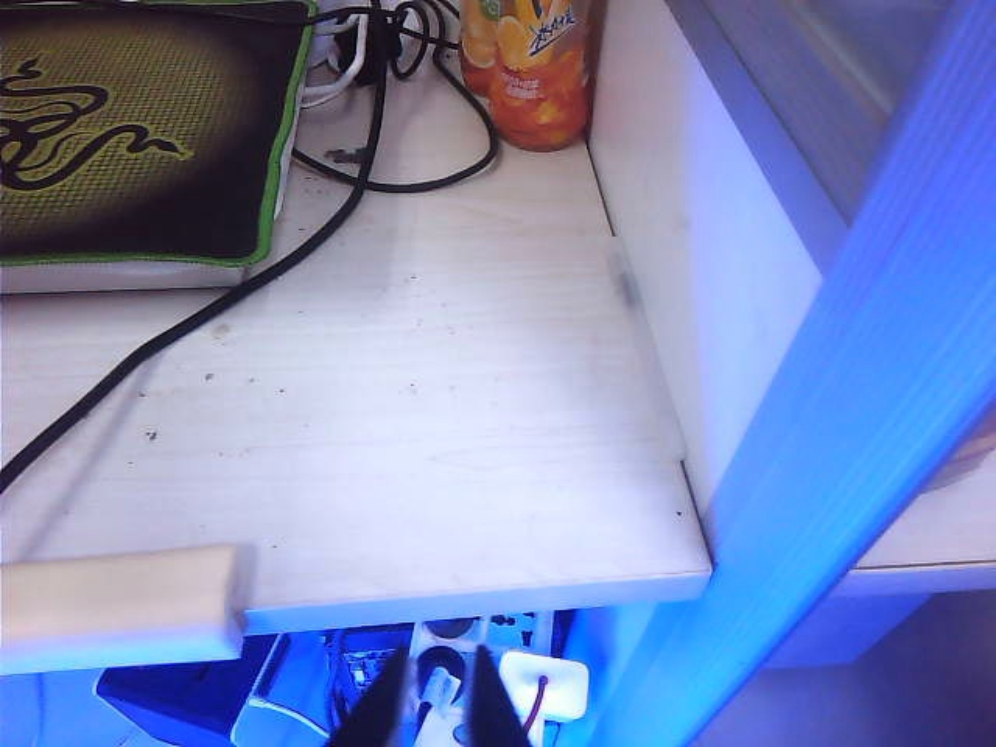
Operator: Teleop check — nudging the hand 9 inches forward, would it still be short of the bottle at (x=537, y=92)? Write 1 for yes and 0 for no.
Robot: 1
